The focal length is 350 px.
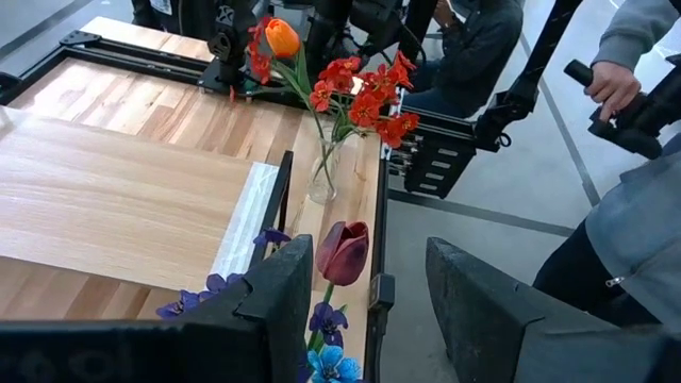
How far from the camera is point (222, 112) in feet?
2.433

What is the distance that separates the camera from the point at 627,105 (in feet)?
1.903

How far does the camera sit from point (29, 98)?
66.5 centimetres

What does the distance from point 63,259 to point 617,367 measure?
446 mm

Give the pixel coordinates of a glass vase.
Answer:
[322,175]

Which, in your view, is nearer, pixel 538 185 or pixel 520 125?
pixel 538 185

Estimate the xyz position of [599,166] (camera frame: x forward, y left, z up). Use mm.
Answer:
(2329, -1755, 188)

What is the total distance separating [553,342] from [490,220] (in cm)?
197.0

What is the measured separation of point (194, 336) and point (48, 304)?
1.888ft

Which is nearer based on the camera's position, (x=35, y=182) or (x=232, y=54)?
(x=35, y=182)

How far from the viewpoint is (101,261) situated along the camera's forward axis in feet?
1.163

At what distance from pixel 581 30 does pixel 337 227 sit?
13.909 feet

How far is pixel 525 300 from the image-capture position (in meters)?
0.067

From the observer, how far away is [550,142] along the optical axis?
240.7 cm

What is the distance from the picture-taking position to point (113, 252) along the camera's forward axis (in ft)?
1.187

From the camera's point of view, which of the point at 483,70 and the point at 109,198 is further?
the point at 483,70

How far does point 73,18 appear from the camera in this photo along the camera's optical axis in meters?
2.237

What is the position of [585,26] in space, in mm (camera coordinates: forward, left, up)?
(3412, -2436, 1684)
